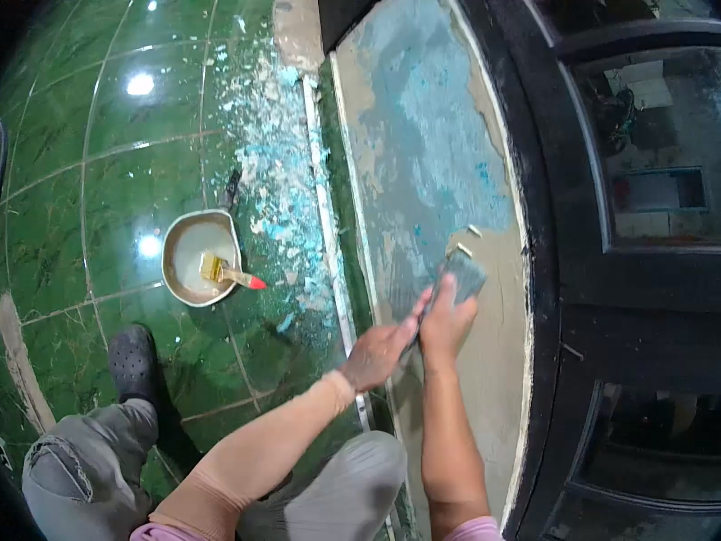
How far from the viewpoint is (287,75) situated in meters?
0.581

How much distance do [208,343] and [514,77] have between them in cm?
71.3

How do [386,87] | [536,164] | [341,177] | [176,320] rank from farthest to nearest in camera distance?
[341,177], [176,320], [386,87], [536,164]

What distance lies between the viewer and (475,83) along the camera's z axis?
281mm

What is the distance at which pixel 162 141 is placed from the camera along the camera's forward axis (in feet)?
1.494

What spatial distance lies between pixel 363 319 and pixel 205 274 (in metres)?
0.390

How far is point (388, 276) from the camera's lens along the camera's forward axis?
1.818 feet

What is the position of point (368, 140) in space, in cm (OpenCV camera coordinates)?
(1.3, -25.7, 51.0)

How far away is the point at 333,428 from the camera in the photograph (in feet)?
2.219

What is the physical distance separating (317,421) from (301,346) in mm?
345

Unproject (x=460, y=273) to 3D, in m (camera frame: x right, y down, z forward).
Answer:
(0.140, 0.004, 0.373)

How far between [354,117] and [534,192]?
40.5 centimetres

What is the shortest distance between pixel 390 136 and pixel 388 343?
34.8 cm

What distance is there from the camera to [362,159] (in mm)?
542

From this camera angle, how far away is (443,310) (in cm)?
34.4

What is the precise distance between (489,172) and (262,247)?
18.79 inches

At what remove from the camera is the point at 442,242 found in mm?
408

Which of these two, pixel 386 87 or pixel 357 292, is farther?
pixel 357 292

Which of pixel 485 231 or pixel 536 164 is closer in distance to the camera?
pixel 536 164

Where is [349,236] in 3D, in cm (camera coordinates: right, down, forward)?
(-2.5, -7.9, 64.5)

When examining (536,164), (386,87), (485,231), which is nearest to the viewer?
(536,164)

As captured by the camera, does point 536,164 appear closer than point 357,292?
Yes

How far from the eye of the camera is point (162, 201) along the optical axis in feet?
1.525
